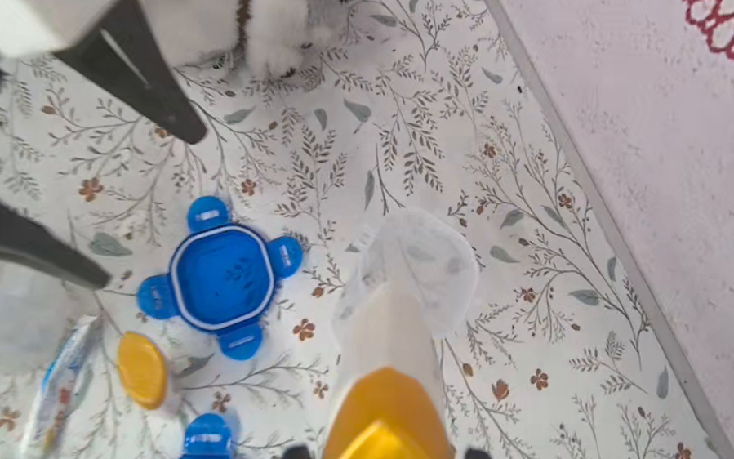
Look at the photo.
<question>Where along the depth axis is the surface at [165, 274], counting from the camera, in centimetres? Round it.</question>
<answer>46 cm.</answer>
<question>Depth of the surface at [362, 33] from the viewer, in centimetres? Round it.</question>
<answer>58 cm.</answer>
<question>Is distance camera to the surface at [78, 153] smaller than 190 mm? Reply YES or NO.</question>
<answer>NO.</answer>
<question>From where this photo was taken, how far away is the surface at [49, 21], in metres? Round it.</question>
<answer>0.14 m.</answer>
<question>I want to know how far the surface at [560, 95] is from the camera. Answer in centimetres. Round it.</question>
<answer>62 cm.</answer>
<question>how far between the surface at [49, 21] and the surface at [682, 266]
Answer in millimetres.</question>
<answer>572 mm.</answer>
